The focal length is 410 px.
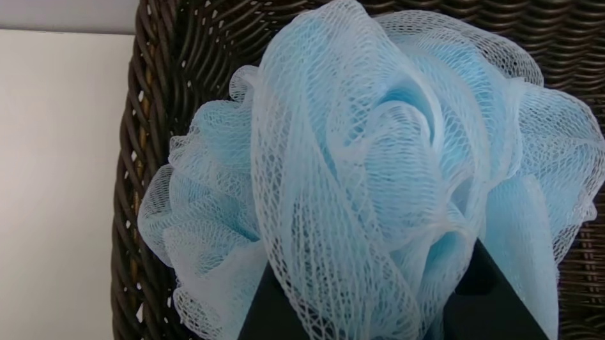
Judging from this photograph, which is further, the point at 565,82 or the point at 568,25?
the point at 565,82

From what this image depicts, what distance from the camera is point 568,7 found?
18.0 centimetres

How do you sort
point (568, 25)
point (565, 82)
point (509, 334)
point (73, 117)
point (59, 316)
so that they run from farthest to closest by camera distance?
point (73, 117) > point (59, 316) > point (565, 82) > point (568, 25) > point (509, 334)

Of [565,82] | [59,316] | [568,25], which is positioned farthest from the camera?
[59,316]

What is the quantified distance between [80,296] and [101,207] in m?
0.05

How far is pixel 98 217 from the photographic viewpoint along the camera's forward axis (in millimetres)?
262

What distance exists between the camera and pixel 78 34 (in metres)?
0.29

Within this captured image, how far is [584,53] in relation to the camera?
207 mm

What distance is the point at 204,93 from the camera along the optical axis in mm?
186

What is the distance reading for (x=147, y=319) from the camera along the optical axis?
0.470 ft

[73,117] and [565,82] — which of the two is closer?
[565,82]

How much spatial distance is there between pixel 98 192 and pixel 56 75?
0.291ft

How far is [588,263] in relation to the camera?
0.21 meters

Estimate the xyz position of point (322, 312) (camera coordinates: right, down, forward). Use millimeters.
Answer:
(4, 26, 74)

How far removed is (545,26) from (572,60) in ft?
0.12

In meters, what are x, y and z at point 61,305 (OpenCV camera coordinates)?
(-0.143, 0.081, 0.251)

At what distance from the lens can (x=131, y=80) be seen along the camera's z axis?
158mm

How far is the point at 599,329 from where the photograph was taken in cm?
19.6

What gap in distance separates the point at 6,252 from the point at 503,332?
292 mm

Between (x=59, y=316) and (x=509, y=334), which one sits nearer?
(x=509, y=334)

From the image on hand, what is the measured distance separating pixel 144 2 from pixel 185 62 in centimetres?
2.6

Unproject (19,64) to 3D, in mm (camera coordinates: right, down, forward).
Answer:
(-190, -71, 293)

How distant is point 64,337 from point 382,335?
9.52 inches
